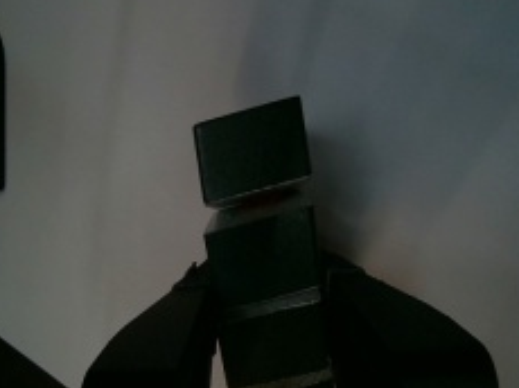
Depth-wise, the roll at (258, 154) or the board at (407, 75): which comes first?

The roll

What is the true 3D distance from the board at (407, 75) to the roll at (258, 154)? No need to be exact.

Approx. 0.08 meters

